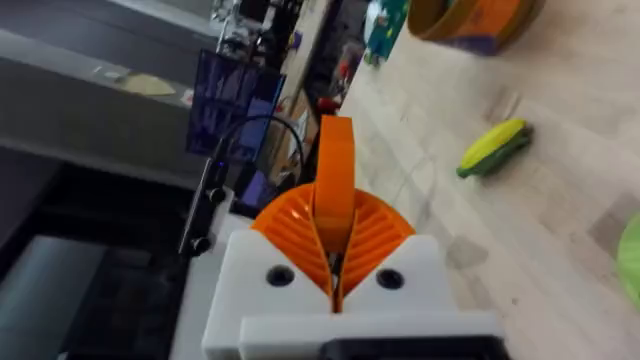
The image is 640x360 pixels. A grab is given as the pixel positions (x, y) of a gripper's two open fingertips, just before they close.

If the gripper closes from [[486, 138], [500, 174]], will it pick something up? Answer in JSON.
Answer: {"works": true}

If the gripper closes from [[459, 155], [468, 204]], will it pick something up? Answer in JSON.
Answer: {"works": false, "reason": "slips"}

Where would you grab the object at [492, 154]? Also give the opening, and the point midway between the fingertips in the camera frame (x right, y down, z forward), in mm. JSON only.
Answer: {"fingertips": [[498, 121], [510, 174]], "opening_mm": 71, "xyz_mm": [198, -31, 402]}

